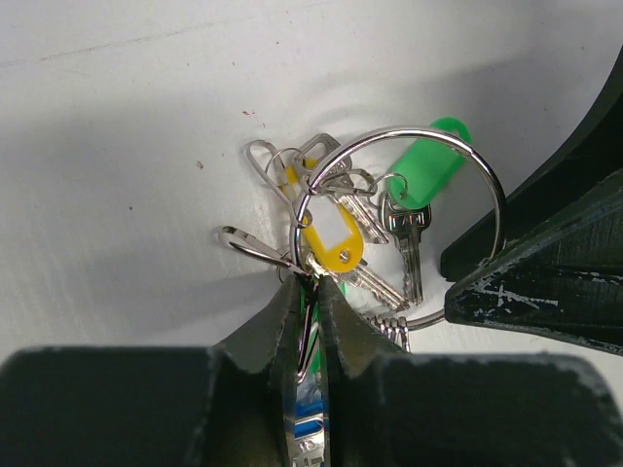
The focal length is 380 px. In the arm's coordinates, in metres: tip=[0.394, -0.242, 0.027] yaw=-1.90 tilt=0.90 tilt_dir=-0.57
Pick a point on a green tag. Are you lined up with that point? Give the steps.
Green tag: at (428, 161)
Where the gripper would land if it went straight down: (312, 283)
Offset right in the picture ≈ 0.053 m
Offset up in the picture ≈ 0.051 m
Picture right, in the arm's axes = (cos(yaw), sin(yaw)) = (cos(-1.90), sin(-1.90)) = (-0.323, -0.946)
Picture up, in the arm's axes = (-sin(yaw), cos(yaw)) = (0.946, -0.323)
Move = offset right · picture right + offset up · picture up = 0.053 · (-0.323, -0.946) + 0.051 · (0.946, -0.323) = (0.031, -0.067) m
Target = tip + move = (0.394, -0.242) + (0.031, -0.067) = (0.425, -0.309) m
Distance to move = √(0.031² + (-0.067)²) = 0.074 m
Lined up (within 0.02 m)? 0.074 ≥ 0.02, so no
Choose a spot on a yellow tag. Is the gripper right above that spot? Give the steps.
Yellow tag: at (331, 243)
Where the gripper would land if it went straight down: (312, 283)
Offset right in the picture ≈ 0.008 m
Offset up in the picture ≈ 0.016 m
Picture right, in the arm's axes = (cos(yaw), sin(yaw)) = (cos(-1.90), sin(-1.90)) = (-0.323, -0.946)
Picture up, in the arm's axes = (-sin(yaw), cos(yaw)) = (0.946, -0.323)
Move = offset right · picture right + offset up · picture up = 0.008 · (-0.323, -0.946) + 0.016 · (0.946, -0.323) = (0.013, -0.013) m
Target = tip + move = (0.394, -0.242) + (0.013, -0.013) = (0.407, -0.255) m
Distance to move = √(0.013² + (-0.013)²) = 0.018 m
Lined up (within 0.02 m)? 0.018 < 0.02, so yes
